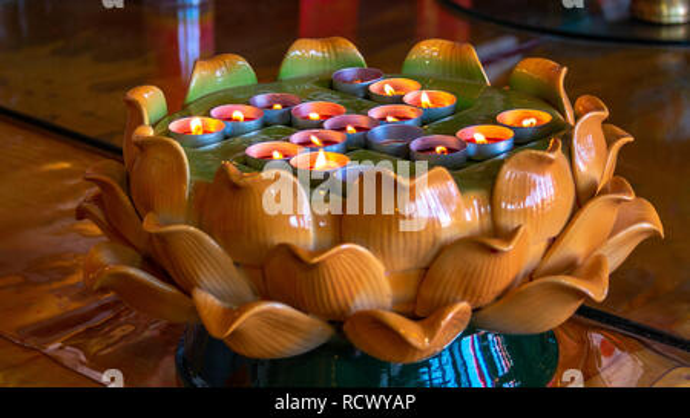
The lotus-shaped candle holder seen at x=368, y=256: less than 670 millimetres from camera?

No.

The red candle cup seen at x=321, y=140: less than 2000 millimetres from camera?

Yes.

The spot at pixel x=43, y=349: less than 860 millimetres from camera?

No.

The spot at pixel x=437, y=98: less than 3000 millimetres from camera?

Yes.

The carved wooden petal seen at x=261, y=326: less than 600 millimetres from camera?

No.

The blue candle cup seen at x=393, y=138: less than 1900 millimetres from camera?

Yes.

